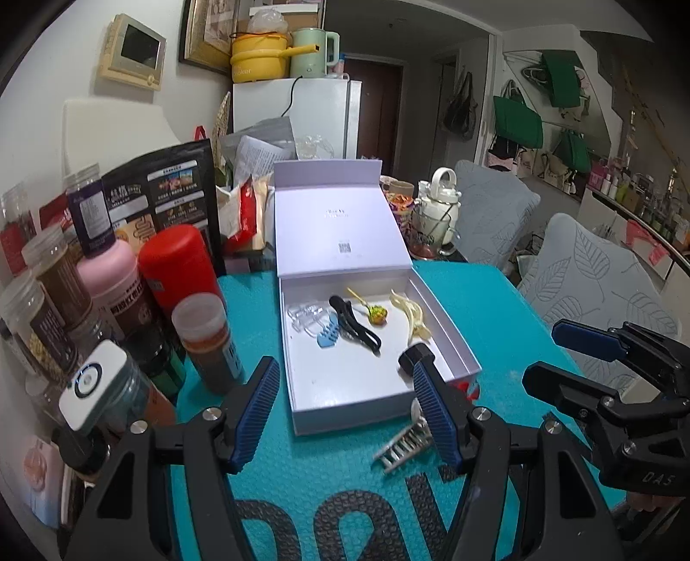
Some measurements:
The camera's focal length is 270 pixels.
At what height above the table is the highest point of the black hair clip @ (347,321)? 2.7 centimeters.
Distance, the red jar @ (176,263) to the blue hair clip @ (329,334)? 23.0 centimeters.
